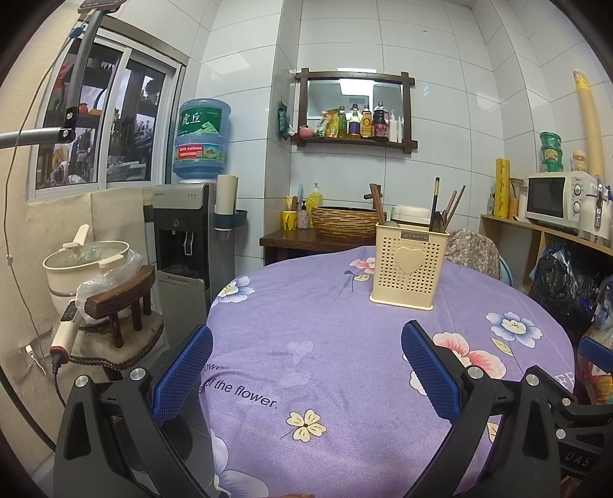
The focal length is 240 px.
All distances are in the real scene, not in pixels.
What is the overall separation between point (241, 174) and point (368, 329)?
3.282ft

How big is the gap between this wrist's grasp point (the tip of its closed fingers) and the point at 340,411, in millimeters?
145

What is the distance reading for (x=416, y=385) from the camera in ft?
0.755

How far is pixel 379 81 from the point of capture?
3.787 feet

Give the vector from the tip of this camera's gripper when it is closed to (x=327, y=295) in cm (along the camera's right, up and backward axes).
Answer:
(4.2, -4.4, -35.0)

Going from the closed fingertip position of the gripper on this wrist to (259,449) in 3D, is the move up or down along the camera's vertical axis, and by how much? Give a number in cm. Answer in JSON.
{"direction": "down", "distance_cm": 13.9}

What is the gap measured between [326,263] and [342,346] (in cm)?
38.5

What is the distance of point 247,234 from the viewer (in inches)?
45.73

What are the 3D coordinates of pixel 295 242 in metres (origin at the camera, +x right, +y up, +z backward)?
(-0.050, 0.065, -1.053)

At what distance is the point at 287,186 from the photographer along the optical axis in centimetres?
142.9

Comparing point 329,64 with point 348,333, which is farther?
point 329,64

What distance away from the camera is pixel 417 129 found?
120.3 cm

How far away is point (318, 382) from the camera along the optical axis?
243mm

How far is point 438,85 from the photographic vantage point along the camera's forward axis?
107.2 cm

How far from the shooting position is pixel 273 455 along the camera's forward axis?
5.91 inches

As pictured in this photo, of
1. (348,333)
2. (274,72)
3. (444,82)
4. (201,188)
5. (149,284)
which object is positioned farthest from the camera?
(444,82)

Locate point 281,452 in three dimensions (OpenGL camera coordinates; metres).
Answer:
(-0.023, -0.171, -0.152)

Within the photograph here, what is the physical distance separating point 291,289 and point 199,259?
626 mm

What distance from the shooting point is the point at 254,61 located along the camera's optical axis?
92.2 centimetres

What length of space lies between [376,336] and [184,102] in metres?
1.419

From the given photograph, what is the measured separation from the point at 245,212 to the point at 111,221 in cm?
62.8

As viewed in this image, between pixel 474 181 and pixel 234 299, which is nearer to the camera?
pixel 234 299

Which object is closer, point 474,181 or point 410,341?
point 410,341

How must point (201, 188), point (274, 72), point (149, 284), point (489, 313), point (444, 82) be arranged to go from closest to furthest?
point (489, 313)
point (149, 284)
point (201, 188)
point (274, 72)
point (444, 82)

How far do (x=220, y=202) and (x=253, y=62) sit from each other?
0.826 m

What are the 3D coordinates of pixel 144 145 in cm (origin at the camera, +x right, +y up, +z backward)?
(-82.6, 56.5, -88.6)

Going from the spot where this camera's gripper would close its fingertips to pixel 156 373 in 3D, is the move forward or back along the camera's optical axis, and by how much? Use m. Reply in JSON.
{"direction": "back", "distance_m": 0.063}
